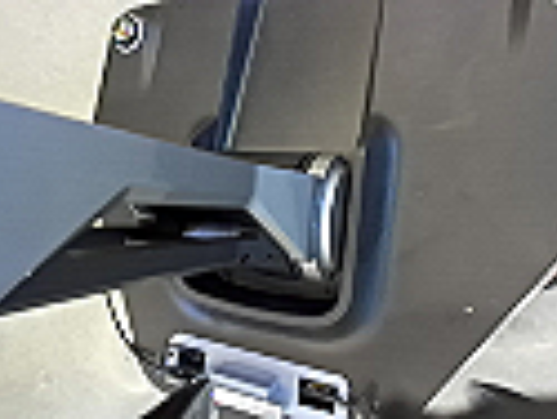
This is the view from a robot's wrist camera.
[request] Compute the depth of the surface at (126, 323) in camera coordinates.
[reply] 0.577 m
[request] How far away does the surface at (528, 131) sit from the point where this was shot?
[reply] 0.357 m
[request] Where along the depth axis is the surface at (113, 122), counting from the camera?
[reply] 0.580 m
[request] I need to know: is the surface at (541, 55) nearer the camera than the surface at (318, 42) is?
[reply] yes
[request] What depth would a depth sensor at the camera report for the surface at (167, 291)?
[reply] 0.515 m
[request] Could you estimate how far the surface at (528, 158) is from the camera?
[reply] 0.354 m
